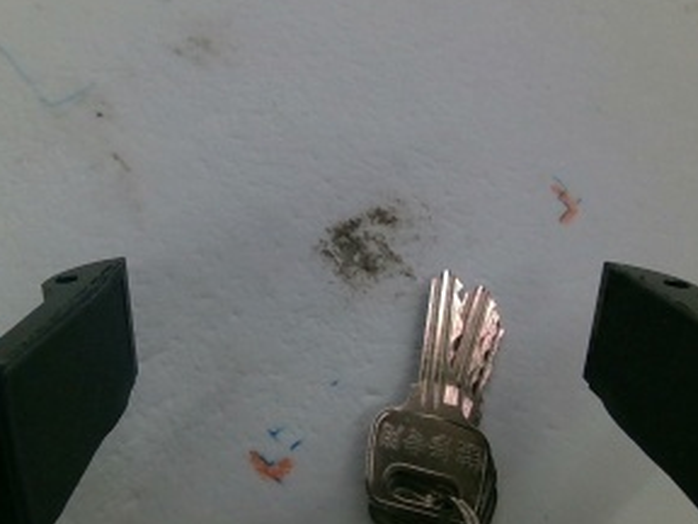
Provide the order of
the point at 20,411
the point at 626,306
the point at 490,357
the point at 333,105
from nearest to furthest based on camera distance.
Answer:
the point at 20,411 < the point at 626,306 < the point at 490,357 < the point at 333,105

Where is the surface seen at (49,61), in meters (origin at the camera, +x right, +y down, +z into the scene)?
(-0.081, -0.054, 0.135)

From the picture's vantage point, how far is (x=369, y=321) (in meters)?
0.123

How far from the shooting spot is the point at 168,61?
5.54 inches

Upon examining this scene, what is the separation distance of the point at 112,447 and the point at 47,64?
10.1 centimetres

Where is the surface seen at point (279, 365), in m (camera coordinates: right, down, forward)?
(-0.015, 0.023, 0.116)

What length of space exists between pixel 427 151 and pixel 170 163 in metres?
0.067

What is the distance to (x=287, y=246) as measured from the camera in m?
0.126

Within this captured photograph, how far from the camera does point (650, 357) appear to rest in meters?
0.086

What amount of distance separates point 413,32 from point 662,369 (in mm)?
117

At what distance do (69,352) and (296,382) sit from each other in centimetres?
5.5

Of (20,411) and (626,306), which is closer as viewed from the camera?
(20,411)

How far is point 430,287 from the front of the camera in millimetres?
128

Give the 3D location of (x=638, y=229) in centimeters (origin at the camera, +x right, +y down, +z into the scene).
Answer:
(7.6, -0.9, 14.4)

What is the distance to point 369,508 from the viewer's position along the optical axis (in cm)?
10.7

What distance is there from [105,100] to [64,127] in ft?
0.042

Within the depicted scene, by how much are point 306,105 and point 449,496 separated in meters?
0.101

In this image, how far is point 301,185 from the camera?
0.437 ft

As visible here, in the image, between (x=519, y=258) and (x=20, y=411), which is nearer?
(x=20, y=411)

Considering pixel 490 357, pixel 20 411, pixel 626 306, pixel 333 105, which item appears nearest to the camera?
pixel 20 411

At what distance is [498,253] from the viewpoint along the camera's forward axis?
135mm

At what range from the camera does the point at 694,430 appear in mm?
78
